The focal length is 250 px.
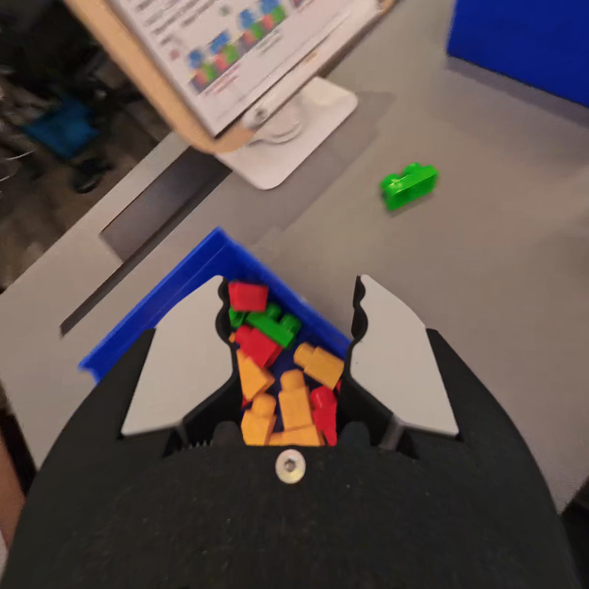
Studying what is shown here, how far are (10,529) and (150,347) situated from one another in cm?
47.1

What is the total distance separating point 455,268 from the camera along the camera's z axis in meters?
0.310

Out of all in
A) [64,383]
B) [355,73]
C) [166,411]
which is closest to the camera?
[166,411]

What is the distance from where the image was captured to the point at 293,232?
371mm

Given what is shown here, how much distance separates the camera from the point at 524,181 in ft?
1.054

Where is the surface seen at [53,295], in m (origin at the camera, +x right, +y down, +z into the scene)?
(-0.421, 0.002, 0.432)

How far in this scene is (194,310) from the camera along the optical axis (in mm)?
98

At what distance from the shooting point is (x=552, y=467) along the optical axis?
240 millimetres

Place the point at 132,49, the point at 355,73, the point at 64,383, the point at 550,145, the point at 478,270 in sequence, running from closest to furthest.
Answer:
1. the point at 132,49
2. the point at 478,270
3. the point at 550,145
4. the point at 64,383
5. the point at 355,73

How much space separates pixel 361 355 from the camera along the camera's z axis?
0.256 ft

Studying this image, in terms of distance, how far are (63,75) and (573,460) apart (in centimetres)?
198.6

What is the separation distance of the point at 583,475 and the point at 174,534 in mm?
375

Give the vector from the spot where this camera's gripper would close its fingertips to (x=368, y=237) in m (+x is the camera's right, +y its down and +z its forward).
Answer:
(0.105, -0.070, 0.201)

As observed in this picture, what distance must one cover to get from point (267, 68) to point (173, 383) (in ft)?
1.072

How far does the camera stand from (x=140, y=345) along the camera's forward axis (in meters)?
0.082

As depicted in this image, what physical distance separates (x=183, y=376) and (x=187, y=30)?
0.308 metres

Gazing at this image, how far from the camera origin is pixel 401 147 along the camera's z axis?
372 mm

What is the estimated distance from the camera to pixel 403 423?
0.060 meters

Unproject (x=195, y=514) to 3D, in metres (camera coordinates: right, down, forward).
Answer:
(-0.017, 0.038, 0.043)

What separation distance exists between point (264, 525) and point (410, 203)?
0.384 meters

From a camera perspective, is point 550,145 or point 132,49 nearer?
point 132,49

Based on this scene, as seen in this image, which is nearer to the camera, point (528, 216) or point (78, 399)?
point (528, 216)

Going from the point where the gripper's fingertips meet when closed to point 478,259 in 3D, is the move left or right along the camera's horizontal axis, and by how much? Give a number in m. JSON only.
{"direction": "right", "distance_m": 0.230}

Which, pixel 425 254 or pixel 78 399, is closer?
pixel 425 254

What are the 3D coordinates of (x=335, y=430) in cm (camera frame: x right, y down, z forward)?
(4.3, 14.4, 26.1)

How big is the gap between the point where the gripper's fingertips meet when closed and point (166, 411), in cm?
9.5

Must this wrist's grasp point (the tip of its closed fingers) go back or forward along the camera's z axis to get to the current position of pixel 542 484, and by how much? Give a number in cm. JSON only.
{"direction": "back", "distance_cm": 9.3}
